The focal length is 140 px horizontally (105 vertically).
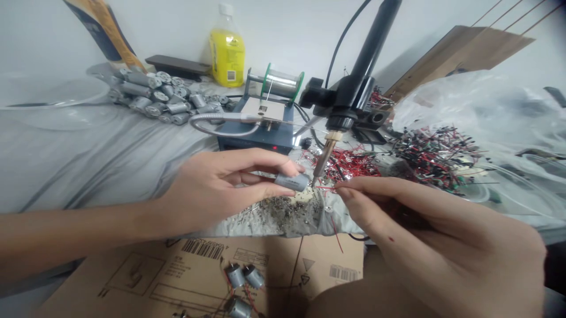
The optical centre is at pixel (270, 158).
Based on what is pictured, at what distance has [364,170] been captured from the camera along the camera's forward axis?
0.291 meters

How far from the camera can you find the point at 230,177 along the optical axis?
152 mm

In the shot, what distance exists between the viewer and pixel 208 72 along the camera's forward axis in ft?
1.372

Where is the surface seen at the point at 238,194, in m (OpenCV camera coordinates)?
(-0.027, 0.040, 0.117)

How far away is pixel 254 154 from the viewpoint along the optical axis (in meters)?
0.106

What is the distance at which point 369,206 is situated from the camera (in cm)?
10.3

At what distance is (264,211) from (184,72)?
547 millimetres

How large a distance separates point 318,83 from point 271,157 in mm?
88

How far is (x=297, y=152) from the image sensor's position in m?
0.294

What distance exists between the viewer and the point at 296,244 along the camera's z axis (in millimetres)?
301

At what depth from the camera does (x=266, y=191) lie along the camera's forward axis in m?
0.130

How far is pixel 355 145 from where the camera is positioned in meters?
0.356

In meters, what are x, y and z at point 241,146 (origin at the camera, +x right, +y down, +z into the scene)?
(-0.045, -0.024, 0.216)

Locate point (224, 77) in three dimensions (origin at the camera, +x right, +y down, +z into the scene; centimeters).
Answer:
(-13.2, -30.6, 40.1)

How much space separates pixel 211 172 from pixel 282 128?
0.165 metres
